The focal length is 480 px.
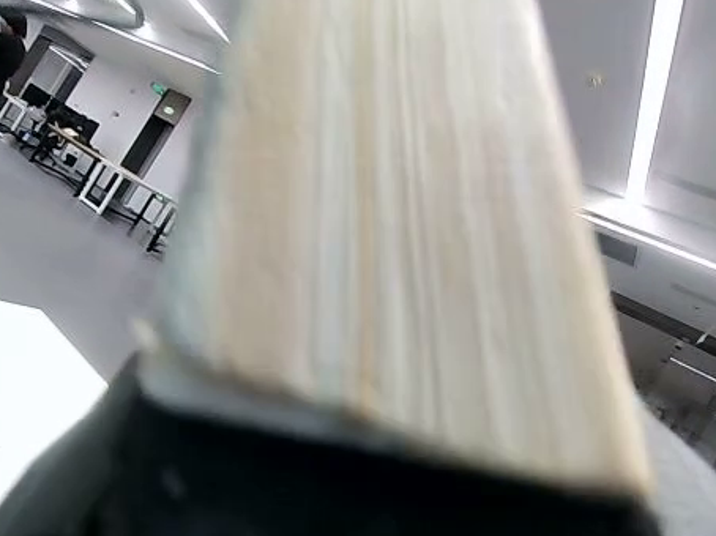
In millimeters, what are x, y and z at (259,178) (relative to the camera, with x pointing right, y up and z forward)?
(-14, 12, 68)

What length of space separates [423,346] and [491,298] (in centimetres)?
1.2

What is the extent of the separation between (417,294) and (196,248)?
0.029 meters

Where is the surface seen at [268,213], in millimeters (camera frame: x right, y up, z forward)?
(-12, 7, 67)

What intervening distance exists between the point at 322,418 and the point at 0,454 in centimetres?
51.7

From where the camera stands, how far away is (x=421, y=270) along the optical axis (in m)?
0.072

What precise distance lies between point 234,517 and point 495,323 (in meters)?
0.040

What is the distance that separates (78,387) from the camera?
24.53 inches

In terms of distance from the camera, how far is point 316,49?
76 millimetres

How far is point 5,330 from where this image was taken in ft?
2.156

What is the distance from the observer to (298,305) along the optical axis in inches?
2.44

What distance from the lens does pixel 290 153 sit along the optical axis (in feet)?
0.233

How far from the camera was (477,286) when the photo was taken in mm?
66

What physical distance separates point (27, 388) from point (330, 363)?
2.090ft

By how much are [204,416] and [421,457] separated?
26mm

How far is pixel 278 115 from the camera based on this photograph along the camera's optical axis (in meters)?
0.072

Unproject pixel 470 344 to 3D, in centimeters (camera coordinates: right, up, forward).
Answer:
(1.5, -1.0, 6.3)

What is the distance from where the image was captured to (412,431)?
5.8 cm
